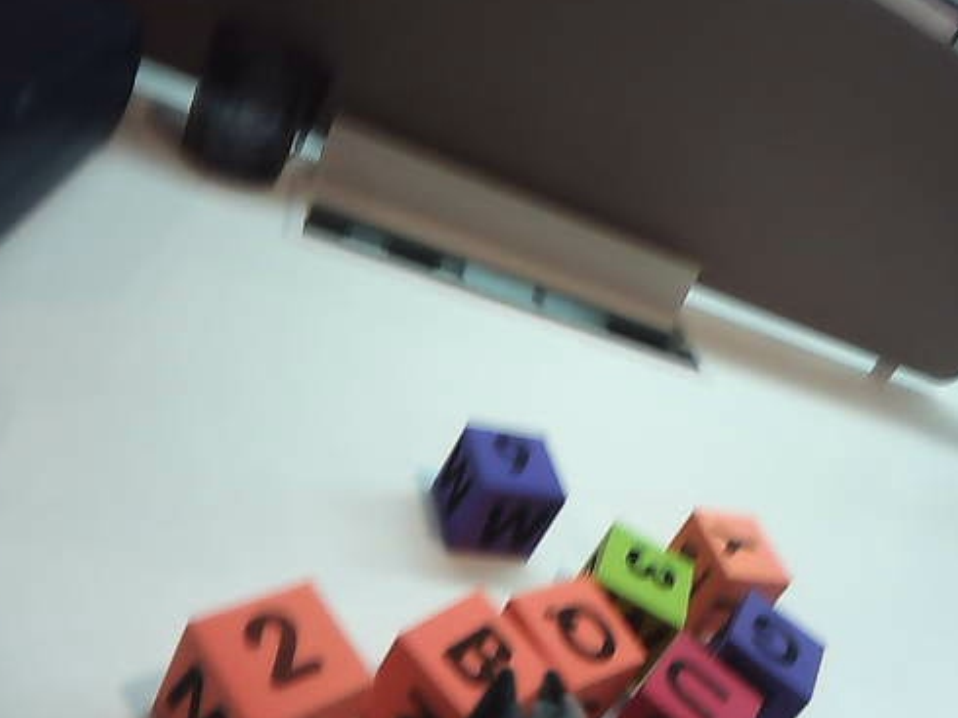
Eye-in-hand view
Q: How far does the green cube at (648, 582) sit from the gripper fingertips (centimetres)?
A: approx. 37.6 centimetres
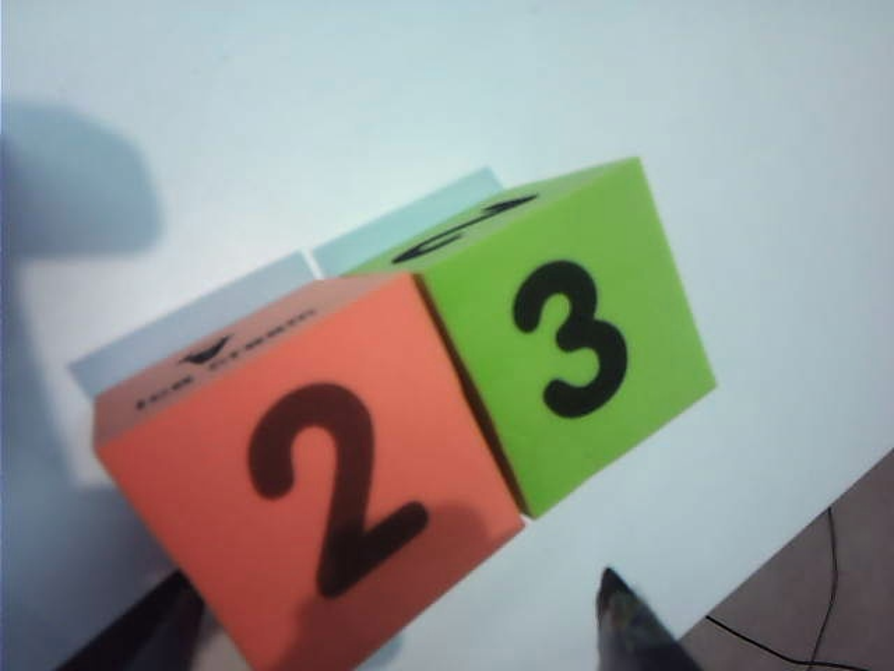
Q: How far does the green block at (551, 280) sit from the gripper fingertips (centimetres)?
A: approx. 5.6 centimetres
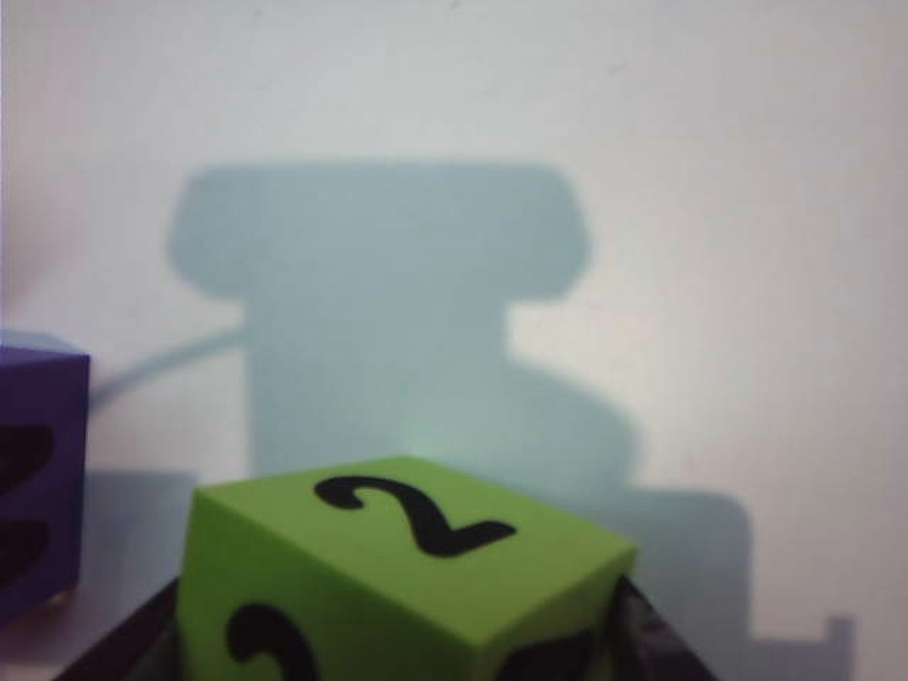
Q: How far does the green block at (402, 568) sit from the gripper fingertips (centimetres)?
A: approx. 2.4 centimetres
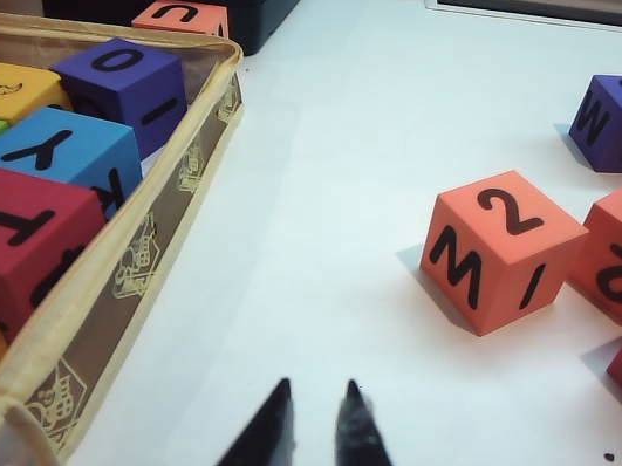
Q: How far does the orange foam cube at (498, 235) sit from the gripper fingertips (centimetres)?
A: approx. 15.5 centimetres
